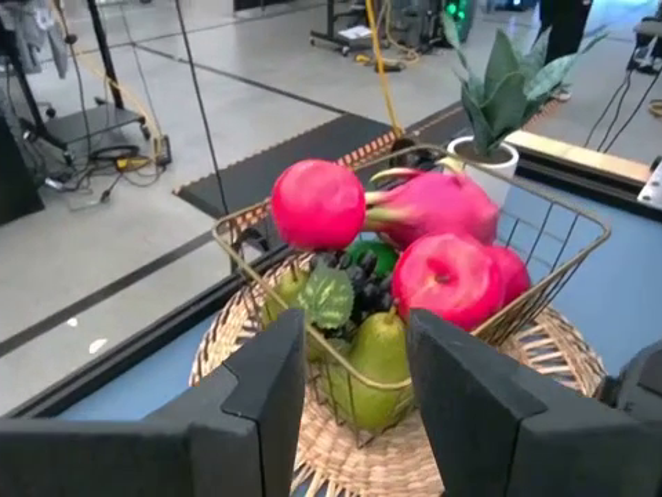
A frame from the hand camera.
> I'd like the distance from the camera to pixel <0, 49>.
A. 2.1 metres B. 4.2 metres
A.
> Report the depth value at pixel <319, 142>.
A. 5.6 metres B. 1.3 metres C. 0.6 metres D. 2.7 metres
D.
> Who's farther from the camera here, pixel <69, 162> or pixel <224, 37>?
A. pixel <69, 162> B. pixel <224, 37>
B.
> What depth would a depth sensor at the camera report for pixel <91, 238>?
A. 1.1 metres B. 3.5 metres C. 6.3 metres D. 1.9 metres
D.
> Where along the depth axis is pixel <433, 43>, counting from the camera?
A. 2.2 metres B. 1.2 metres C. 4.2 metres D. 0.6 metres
C.
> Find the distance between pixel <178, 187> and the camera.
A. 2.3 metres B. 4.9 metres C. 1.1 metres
A.
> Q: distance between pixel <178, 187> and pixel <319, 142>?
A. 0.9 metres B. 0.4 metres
A.
